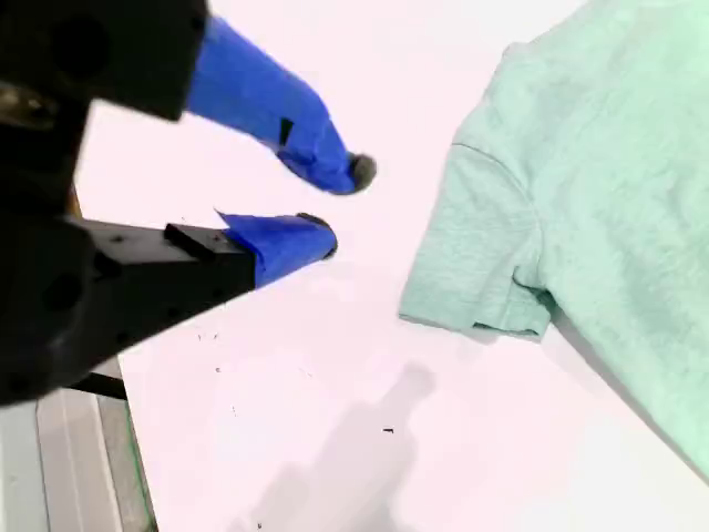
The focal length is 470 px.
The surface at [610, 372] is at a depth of 17.2 cm.
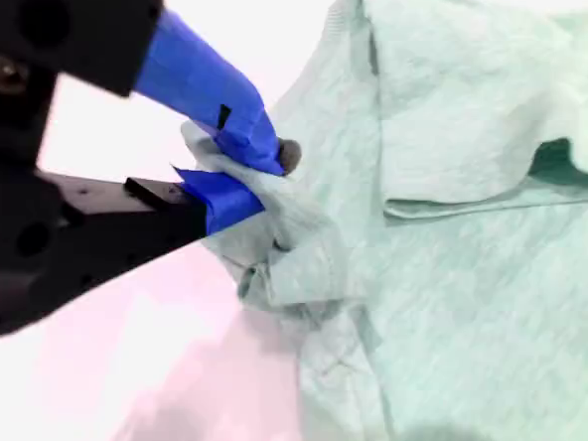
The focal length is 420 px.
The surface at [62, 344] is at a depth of 25.4 cm.
